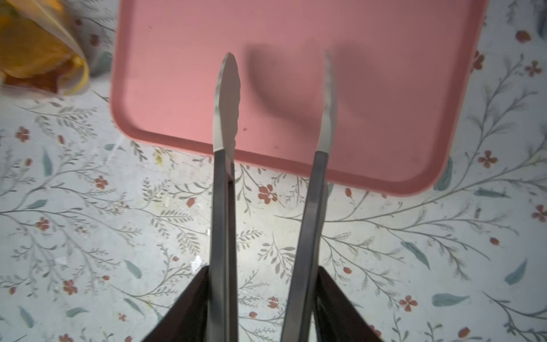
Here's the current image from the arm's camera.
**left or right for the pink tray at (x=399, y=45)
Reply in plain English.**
My answer: right.

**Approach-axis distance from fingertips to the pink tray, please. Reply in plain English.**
0.130 metres more.

